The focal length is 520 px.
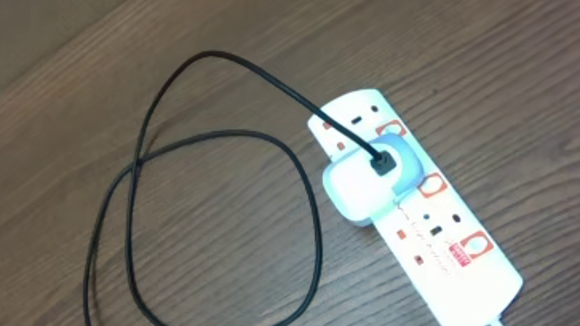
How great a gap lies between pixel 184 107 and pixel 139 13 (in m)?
0.136

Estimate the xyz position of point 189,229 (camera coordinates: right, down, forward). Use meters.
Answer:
(-0.092, 0.060, 0.465)

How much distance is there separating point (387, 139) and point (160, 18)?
11.87 inches

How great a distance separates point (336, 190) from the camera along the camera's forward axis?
387 mm

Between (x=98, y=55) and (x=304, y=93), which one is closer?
(x=304, y=93)

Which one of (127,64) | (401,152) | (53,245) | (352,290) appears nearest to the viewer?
(401,152)

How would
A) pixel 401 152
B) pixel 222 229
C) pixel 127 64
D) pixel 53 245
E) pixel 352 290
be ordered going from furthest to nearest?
pixel 127 64
pixel 53 245
pixel 222 229
pixel 352 290
pixel 401 152

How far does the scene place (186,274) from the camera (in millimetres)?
452

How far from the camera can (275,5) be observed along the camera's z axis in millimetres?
519

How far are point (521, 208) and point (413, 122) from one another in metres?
0.108

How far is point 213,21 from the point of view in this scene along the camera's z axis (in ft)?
1.749

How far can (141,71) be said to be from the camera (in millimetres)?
537

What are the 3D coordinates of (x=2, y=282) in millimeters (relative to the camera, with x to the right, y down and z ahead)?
(-290, 120, 499)

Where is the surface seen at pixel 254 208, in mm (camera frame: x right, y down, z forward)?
(-32, 40, 455)

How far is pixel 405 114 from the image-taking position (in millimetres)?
447

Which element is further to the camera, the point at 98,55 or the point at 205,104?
the point at 98,55

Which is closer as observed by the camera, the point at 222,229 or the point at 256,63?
the point at 222,229

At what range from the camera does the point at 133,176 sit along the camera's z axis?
19.49 inches

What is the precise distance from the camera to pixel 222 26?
0.528m

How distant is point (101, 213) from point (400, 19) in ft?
1.092

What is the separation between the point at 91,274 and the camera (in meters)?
0.476

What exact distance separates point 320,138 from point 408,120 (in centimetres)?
7.6

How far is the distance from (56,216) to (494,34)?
0.441 m
